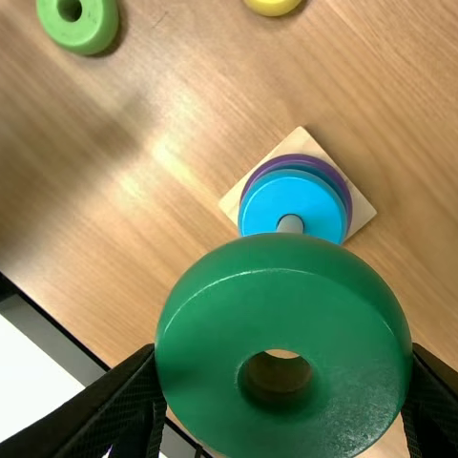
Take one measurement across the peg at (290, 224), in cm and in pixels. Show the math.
True span ≈ 1.3 cm
Edges: (279, 224), (302, 224)
Apparent span = 302 − 279 = 23 px
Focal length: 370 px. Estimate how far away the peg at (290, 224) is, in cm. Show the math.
Depth = focal length × true span ÷ apparent span = 370 × 1.3 ÷ 23 = 20.9 cm
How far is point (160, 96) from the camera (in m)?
0.276
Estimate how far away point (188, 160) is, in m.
0.286
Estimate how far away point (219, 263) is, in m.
0.079
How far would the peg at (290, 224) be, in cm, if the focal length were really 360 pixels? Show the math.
Depth = focal length × true span ÷ apparent span = 360 × 1.3 ÷ 23 = 20.3 cm
